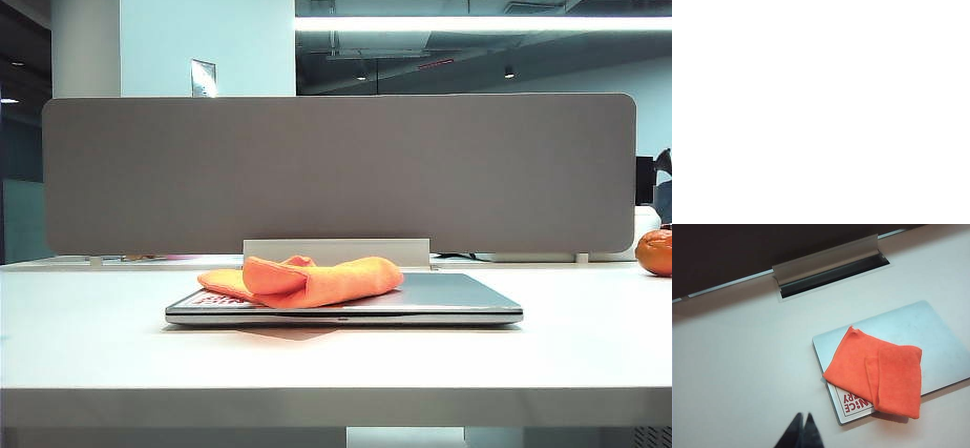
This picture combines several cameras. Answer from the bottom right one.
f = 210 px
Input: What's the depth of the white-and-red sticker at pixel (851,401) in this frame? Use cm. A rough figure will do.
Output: 45 cm
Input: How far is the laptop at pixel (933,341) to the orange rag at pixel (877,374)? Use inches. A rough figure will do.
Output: 6 in
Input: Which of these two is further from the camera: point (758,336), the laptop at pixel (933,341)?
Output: Point (758,336)
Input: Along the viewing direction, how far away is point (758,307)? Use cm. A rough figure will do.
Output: 67 cm
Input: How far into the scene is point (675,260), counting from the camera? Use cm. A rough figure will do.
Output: 62 cm
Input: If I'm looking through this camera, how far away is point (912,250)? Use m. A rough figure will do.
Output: 0.73 m
